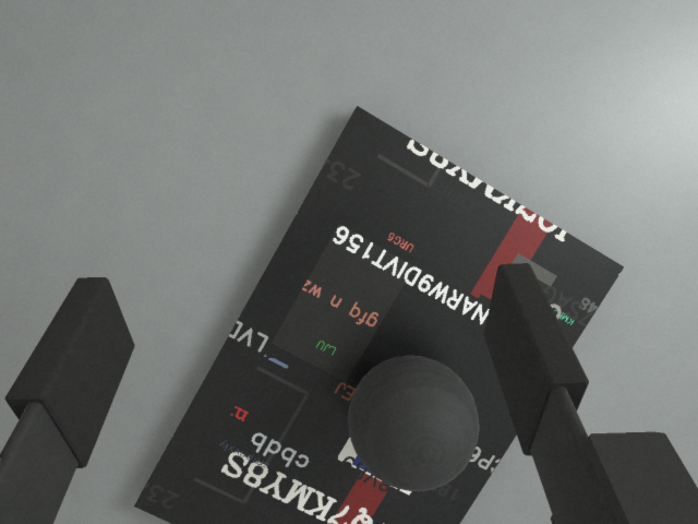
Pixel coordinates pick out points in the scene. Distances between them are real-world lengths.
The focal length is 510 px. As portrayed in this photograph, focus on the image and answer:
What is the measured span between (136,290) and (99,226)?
0.115 feet

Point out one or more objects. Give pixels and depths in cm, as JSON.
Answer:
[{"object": "book", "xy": [350, 309], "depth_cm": 24.5}, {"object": "ball", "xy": [413, 423], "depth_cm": 19.9}]

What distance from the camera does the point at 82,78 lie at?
22.9 centimetres

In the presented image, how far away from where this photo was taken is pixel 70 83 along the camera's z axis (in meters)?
0.23

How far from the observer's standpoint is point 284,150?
0.24 meters

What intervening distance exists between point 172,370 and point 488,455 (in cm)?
16.6

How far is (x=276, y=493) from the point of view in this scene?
0.26 metres

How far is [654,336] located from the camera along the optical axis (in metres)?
0.27

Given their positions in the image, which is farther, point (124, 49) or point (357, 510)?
point (357, 510)

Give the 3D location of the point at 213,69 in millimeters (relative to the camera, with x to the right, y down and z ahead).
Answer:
(-63, -88, 233)

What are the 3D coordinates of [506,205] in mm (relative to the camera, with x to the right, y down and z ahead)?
(75, -27, 244)

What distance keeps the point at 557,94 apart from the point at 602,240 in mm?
76

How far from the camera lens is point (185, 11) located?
0.23 metres

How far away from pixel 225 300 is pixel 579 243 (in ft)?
0.57

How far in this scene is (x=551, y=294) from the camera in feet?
0.83

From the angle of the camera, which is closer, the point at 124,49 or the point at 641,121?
the point at 124,49

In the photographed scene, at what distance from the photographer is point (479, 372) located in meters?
0.26
